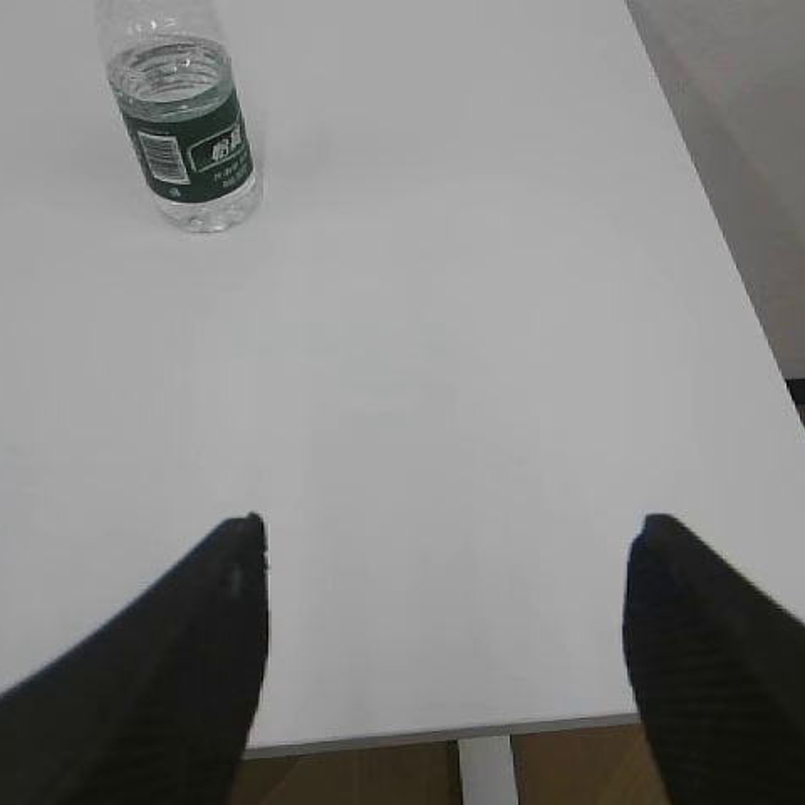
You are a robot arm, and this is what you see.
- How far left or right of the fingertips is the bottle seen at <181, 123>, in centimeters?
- 12.2 cm left
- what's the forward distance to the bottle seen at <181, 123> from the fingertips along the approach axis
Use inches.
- About 12.8 in
